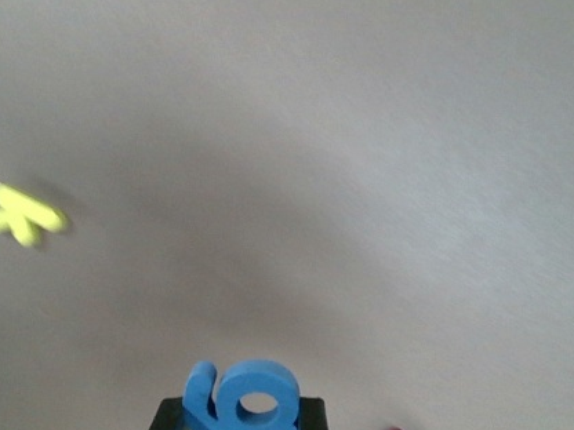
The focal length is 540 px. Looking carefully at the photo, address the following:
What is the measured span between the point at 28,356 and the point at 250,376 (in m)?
0.161

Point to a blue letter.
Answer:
(243, 407)

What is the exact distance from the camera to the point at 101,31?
241mm

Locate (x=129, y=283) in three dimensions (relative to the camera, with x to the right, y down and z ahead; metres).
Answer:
(-0.074, 0.032, 0.247)

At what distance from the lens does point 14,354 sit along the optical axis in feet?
0.831

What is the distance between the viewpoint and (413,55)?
232mm

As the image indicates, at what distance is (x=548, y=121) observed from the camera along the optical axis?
0.229 metres

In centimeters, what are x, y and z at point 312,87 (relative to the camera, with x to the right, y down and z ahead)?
(1.1, -5.6, 23.6)

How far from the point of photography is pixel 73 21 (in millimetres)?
242

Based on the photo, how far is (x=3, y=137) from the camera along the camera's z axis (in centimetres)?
24.8

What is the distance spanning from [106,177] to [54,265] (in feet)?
0.162

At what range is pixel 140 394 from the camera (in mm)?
249

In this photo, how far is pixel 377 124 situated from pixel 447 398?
127mm

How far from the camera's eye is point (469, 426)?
0.239 m

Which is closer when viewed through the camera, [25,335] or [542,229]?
[542,229]

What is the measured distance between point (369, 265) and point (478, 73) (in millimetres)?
95
